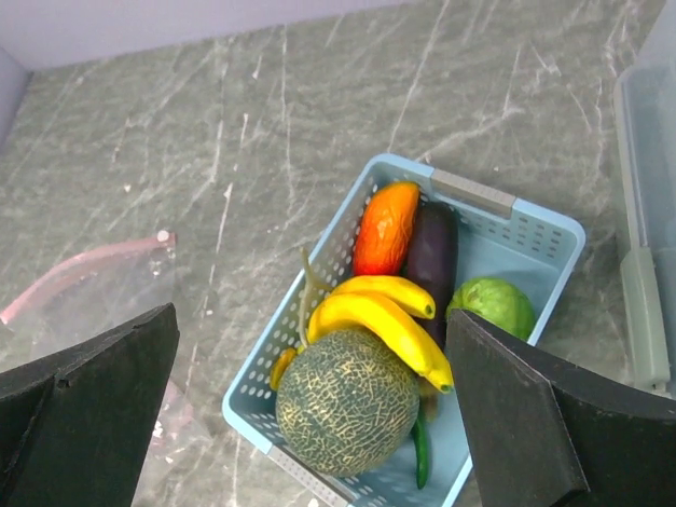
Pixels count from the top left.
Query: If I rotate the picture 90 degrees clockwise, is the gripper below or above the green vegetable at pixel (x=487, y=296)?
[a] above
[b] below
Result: a
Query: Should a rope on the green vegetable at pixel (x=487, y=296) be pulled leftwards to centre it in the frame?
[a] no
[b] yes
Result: b
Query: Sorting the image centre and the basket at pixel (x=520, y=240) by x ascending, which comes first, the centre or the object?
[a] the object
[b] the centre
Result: b
